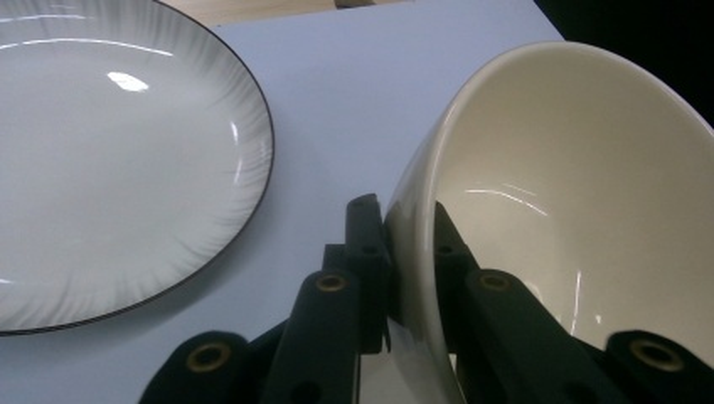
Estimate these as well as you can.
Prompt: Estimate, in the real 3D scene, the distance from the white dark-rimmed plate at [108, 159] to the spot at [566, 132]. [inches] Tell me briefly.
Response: The distance is about 8.2 inches.

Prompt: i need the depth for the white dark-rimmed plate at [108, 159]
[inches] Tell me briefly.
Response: Estimated at 7.4 inches.

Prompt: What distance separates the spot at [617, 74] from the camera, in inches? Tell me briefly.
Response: It's roughly 3.7 inches from the lens.

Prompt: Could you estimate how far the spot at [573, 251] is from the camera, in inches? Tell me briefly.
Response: I'd estimate 5.1 inches.

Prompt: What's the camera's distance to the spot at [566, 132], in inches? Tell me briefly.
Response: 4.5 inches.

